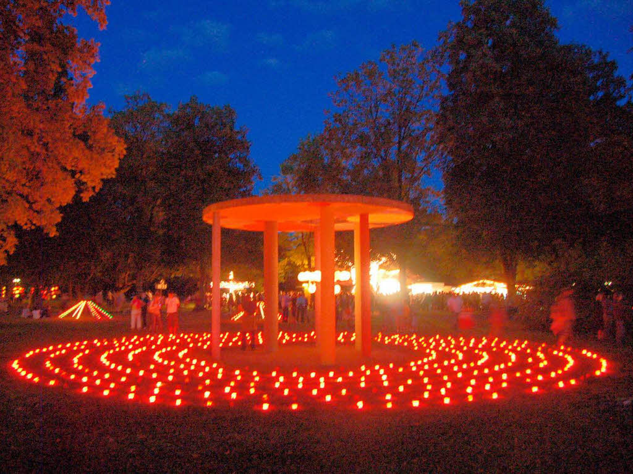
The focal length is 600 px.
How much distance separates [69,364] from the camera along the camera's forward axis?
45.8 feet

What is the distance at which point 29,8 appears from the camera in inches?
581

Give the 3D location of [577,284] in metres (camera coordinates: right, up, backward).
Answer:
(10.01, -1.83, -23.03)

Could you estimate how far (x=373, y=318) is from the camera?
32.7 meters

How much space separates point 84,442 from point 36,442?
0.56 metres

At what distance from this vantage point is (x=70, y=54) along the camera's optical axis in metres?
16.1

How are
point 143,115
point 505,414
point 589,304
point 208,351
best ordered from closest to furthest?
1. point 505,414
2. point 208,351
3. point 589,304
4. point 143,115

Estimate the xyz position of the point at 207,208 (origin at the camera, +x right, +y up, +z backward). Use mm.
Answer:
(-2678, 698, -14719)

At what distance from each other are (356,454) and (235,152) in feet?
116

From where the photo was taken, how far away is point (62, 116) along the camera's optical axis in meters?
16.3

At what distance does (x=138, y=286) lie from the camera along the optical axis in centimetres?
3806

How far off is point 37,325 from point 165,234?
1109 cm

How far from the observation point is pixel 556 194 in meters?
22.9

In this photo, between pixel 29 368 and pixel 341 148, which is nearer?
pixel 29 368

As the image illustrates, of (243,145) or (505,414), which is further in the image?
(243,145)

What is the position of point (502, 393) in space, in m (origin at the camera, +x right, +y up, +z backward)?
(3.09, -2.60, -9.94)

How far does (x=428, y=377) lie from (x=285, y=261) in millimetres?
42477

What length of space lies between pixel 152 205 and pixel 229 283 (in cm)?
3097

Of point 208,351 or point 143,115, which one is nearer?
point 208,351

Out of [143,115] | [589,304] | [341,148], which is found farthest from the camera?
[143,115]

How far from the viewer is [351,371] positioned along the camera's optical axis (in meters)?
12.4

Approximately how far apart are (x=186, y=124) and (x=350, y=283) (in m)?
16.0

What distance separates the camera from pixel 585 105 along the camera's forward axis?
23547 millimetres
